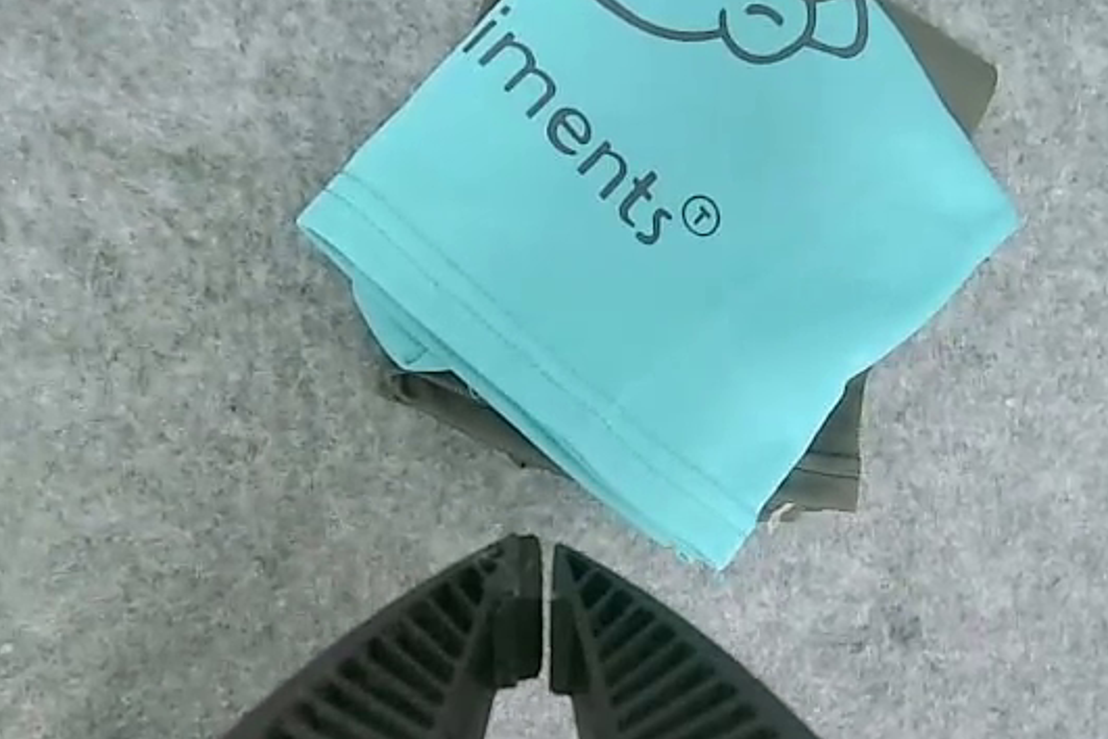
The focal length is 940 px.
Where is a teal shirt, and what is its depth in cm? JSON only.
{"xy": [693, 266], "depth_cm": 26.1}
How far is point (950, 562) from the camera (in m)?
0.344
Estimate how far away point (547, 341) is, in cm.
24.1
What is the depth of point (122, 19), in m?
0.251
